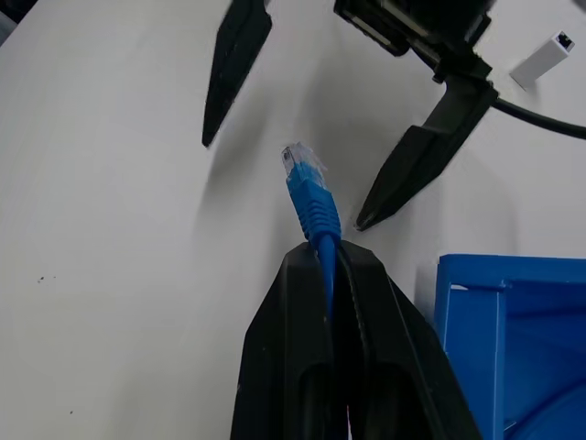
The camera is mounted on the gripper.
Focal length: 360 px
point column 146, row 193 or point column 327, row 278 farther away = point column 146, row 193
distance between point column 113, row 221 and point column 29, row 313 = 1.9 inches
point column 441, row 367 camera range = 2.3 inches
